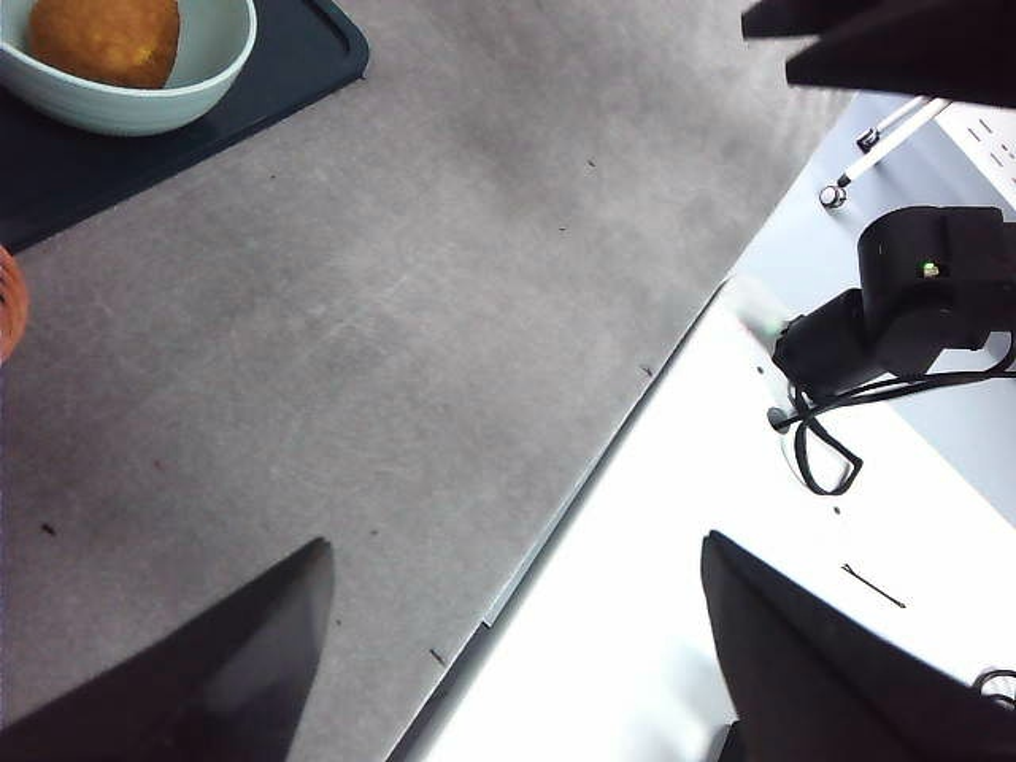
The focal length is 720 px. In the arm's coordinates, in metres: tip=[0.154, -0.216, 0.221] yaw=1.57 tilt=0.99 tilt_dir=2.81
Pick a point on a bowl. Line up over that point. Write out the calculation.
Bowl: pixel (216, 27)
Spot straight below the gripper: (294, 709)
Offset right in the image ≈ -0.093 m
Offset up in the image ≈ 0.291 m
Image right, in the arm's axes = (cos(yaw), sin(yaw)) = (cos(1.57), sin(1.57)) = (0.001, 1.000)
Image up, in the arm's axes = (-sin(yaw), cos(yaw)) = (-1.000, 0.001)
Move = offset right * image right + offset up * image up = -0.093 * (0.001, 1.000) + 0.291 * (-1.000, 0.001) = (-0.291, -0.093) m
Target = tip + move = (0.154, -0.216) + (-0.291, -0.093) = (-0.137, -0.309) m
Distance to move = sqrt((-0.291)^2 + (-0.093)^2) = 0.305 m
Lined up to begin with (within 0.02 m)? 0.305 >= 0.02, so no
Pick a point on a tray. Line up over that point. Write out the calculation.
Tray: pixel (61, 173)
Spot straight below the gripper: (294, 709)
Offset right in the image ≈ -0.137 m
Offset up in the image ≈ 0.206 m
Image right, in the arm's axes = (cos(yaw), sin(yaw)) = (cos(1.57), sin(1.57)) = (0.001, 1.000)
Image up, in the arm's axes = (-sin(yaw), cos(yaw)) = (-1.000, 0.001)
Move = offset right * image right + offset up * image up = -0.137 * (0.001, 1.000) + 0.206 * (-1.000, 0.001) = (-0.206, -0.137) m
Target = tip + move = (0.154, -0.216) + (-0.206, -0.137) = (-0.052, -0.353) m
Distance to move = sqrt((-0.206)^2 + (-0.137)^2) = 0.247 m
Lined up to begin with (within 0.02 m)? 0.247 >= 0.02, so no
